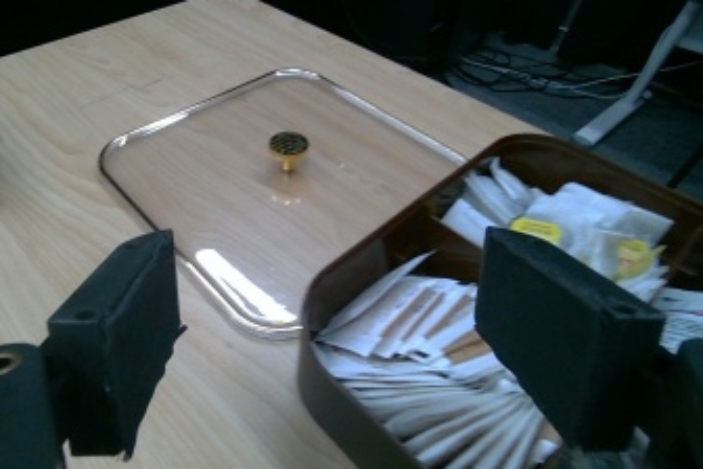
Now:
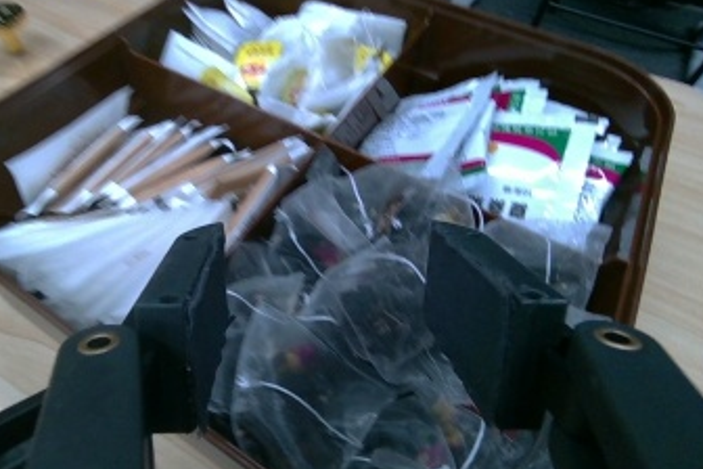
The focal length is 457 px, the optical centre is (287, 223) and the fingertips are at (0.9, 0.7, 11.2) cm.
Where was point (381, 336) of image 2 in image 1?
out of view
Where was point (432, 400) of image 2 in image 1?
out of view
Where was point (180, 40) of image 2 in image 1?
[465, 207]
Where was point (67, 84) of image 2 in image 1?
[385, 241]
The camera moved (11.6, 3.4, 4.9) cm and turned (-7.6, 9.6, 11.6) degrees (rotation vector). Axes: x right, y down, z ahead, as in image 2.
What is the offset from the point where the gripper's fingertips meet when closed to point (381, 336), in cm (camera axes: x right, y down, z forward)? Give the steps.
Match in image 1: out of view, so can't triangulate
Estimated depth: about 15.6 cm
Right of the camera = (x - centre x) * depth / focal length = (381 - 287) * 15.6 / 457 = 3.2 cm
Down from the camera = (y - centre y) * depth / focal length = (336 - 223) * 15.6 / 457 = 3.9 cm
Offset = (right, down, depth) - fingertips = (3.2, 3.9, 15.6) - (0.9, 0.7, 11.2) = (2.3, 3.2, 4.4) cm
Is that point where the fingertips would close? no
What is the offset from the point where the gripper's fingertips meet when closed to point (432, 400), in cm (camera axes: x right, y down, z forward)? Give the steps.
Match in image 1: out of view, so can't triangulate
Estimated depth: about 14.4 cm
Right of the camera = (x - centre x) * depth / focal length = (432 - 287) * 14.4 / 457 = 4.6 cm
Down from the camera = (y - centre y) * depth / focal length = (400 - 223) * 14.4 / 457 = 5.6 cm
Offset = (right, down, depth) - fingertips = (4.6, 5.6, 14.4) - (0.9, 0.7, 11.2) = (3.7, 4.9, 3.2) cm
Is that point where the fingertips would close? no
